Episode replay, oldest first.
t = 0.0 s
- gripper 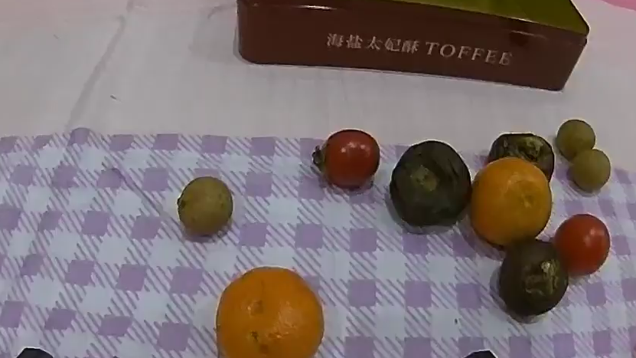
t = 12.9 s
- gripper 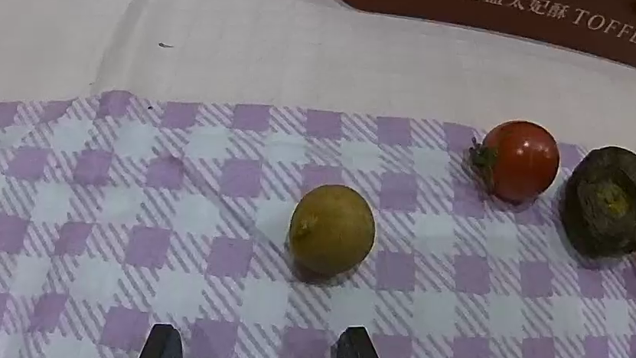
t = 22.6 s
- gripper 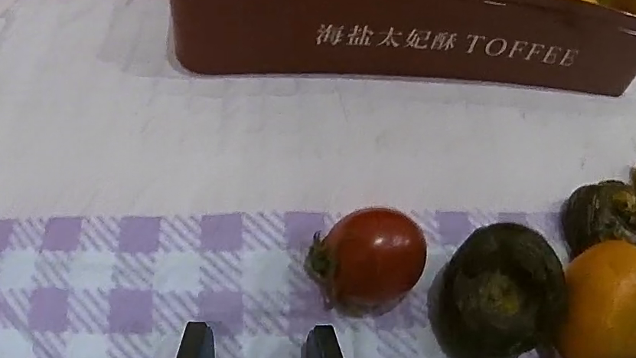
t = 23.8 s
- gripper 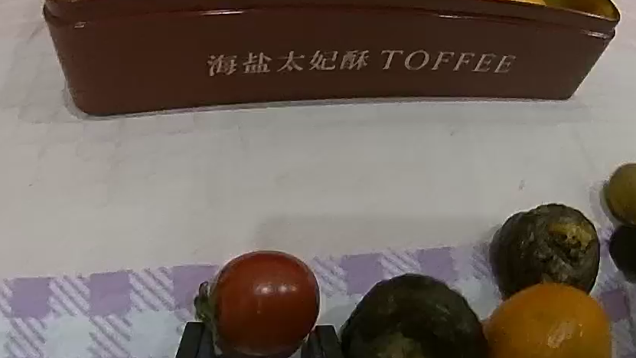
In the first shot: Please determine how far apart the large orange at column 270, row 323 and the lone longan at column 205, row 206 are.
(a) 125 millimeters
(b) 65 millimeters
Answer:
b
